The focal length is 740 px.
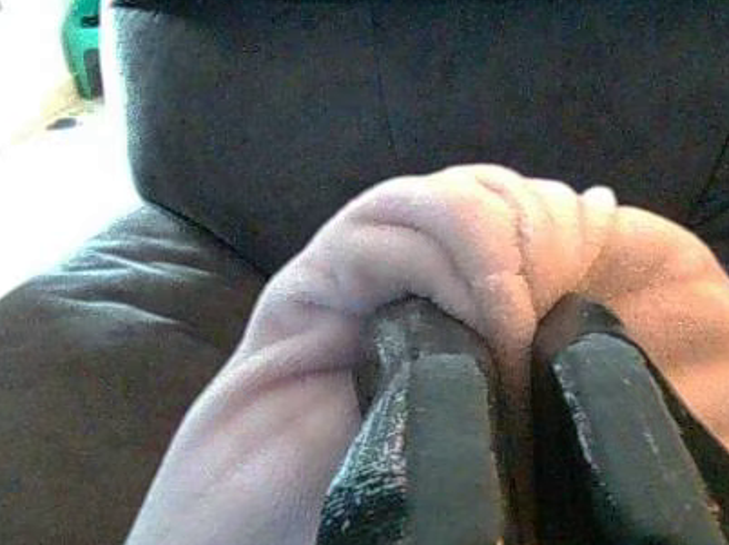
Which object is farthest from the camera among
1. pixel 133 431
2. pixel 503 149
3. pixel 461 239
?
pixel 503 149

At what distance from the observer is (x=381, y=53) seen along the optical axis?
1.948ft

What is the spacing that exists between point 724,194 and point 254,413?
54.0cm

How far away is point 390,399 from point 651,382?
0.99 inches

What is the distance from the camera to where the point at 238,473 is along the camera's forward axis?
4.05 inches

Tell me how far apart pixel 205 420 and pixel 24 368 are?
0.450m

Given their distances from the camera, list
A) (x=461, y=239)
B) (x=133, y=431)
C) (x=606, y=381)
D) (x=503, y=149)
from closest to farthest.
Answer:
(x=606, y=381) < (x=461, y=239) < (x=133, y=431) < (x=503, y=149)

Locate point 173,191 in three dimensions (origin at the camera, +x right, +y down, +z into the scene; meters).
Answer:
(-0.172, -0.073, 0.677)

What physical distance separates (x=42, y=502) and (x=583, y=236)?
41.5cm

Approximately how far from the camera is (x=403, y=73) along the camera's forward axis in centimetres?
59.0

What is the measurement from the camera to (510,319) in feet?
0.284

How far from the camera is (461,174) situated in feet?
0.341

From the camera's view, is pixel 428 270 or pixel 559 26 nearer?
pixel 428 270

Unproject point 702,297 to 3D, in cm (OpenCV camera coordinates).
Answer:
(5.6, 0.4, 11.7)

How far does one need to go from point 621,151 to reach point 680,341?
0.481m

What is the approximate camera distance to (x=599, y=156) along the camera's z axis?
22.08 inches

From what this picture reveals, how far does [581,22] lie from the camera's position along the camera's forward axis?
55.1cm

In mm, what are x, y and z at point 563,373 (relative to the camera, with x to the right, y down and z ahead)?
(20, 10, 71)

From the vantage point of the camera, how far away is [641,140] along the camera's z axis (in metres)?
0.552

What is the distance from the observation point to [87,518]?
43.5 centimetres

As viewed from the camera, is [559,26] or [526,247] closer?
[526,247]

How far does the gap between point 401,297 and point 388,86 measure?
0.517 metres
